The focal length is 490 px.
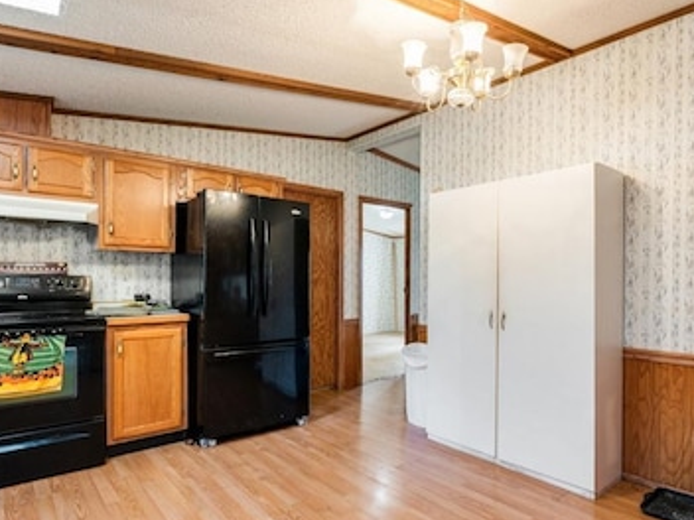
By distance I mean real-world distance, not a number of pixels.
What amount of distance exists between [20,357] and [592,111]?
12.1 feet

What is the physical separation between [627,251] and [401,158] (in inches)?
133

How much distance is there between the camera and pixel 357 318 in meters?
5.29

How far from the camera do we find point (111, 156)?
3616 millimetres

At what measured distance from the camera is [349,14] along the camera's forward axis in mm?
2626

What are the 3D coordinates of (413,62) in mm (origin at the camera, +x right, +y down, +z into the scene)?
(309, -880, 2187)

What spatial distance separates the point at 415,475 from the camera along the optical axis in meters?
2.85

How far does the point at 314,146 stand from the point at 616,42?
2974 mm

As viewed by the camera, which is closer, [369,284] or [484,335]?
[484,335]

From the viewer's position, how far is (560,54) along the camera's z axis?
9.82ft

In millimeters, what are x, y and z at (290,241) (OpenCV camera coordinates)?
(-412, -137, 3866)

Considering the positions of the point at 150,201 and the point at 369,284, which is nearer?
the point at 150,201

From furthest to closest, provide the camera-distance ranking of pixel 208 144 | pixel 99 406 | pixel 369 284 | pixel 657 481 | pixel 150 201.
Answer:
pixel 369 284
pixel 208 144
pixel 150 201
pixel 99 406
pixel 657 481

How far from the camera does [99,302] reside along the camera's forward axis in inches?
155

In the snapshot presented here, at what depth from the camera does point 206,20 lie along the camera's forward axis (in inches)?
106

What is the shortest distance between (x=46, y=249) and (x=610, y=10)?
3967 mm

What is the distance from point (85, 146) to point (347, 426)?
9.03 feet

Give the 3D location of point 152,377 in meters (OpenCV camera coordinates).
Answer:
(-1.30, 0.81, 3.46)

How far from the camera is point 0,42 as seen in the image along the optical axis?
2804mm

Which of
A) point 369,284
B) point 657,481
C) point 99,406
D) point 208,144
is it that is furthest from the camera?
point 369,284

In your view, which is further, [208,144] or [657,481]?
[208,144]

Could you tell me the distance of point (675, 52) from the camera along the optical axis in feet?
8.33

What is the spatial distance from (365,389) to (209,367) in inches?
81.9
